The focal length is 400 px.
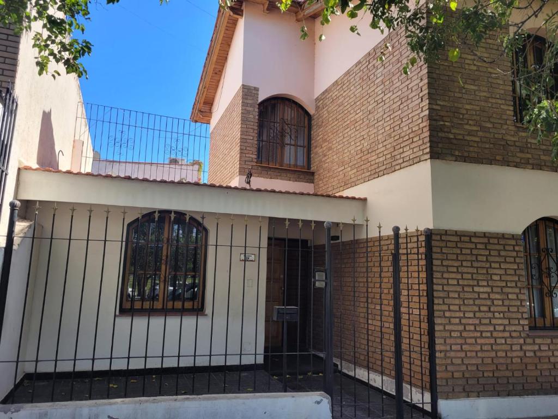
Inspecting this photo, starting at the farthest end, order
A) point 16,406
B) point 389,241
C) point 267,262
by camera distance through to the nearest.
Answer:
point 267,262, point 389,241, point 16,406

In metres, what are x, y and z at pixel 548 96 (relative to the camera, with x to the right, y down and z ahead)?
(4.77, -2.00, 7.16)

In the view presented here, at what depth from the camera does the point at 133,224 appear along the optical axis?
723 cm

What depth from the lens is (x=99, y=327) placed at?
6793 millimetres

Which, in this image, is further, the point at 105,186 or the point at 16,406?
the point at 105,186

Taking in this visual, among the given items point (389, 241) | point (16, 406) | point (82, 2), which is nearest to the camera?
point (16, 406)

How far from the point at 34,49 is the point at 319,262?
649 centimetres

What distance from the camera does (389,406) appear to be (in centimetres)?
568

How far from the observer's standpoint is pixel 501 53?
6.40 m

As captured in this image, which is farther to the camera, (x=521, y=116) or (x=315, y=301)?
(x=315, y=301)

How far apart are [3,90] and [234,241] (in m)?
4.30

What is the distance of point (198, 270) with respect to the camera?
7.51 metres

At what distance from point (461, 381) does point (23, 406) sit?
5205 mm

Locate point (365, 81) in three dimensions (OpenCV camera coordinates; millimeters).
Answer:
(1674, -2472, 7793)

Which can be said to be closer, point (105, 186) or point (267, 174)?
point (105, 186)

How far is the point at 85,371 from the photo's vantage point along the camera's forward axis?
6.62 m

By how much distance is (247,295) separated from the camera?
763cm

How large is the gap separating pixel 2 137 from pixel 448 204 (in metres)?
5.75

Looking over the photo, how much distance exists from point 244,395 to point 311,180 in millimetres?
6012

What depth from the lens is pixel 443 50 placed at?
624 cm

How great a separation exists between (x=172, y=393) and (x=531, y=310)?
220 inches

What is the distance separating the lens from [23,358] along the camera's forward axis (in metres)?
6.18

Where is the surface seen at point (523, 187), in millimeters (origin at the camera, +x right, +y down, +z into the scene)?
(3745, -330, 6199)
